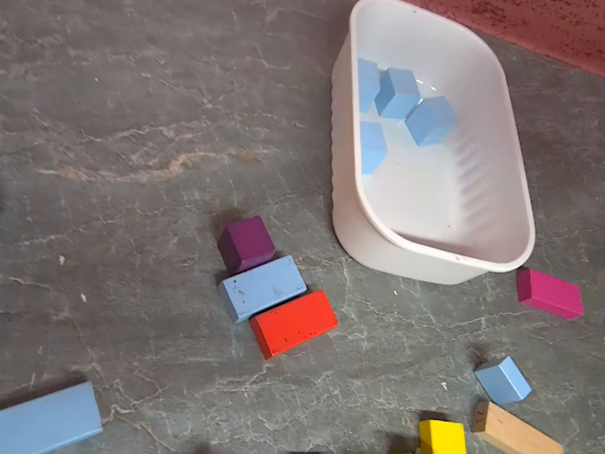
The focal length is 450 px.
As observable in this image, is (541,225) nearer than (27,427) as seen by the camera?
No

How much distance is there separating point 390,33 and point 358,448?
0.359m

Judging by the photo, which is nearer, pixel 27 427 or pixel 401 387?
pixel 27 427

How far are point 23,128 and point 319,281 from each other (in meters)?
0.248

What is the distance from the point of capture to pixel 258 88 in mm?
430

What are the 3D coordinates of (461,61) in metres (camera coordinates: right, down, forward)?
(0.155, -0.150, 0.490)

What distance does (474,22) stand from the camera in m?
0.639

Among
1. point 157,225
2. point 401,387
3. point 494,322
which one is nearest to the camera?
point 157,225

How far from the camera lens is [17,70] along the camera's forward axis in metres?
0.341

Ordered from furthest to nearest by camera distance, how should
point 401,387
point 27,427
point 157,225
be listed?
point 401,387, point 157,225, point 27,427

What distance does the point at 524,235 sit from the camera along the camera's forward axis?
15.34 inches

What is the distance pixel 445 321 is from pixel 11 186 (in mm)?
356

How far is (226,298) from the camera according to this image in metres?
0.316

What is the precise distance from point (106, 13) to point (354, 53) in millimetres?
215

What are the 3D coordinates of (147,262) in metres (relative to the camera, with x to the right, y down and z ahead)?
(-0.112, 0.025, 0.315)

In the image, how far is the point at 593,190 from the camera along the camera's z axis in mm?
567

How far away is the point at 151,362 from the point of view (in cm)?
28.5

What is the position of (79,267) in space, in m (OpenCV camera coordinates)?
(-0.153, 0.026, 0.294)

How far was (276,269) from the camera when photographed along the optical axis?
0.337 m

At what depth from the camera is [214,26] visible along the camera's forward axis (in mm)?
442

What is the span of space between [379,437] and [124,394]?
186mm

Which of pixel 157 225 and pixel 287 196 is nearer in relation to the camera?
pixel 157 225

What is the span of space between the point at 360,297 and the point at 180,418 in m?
0.171
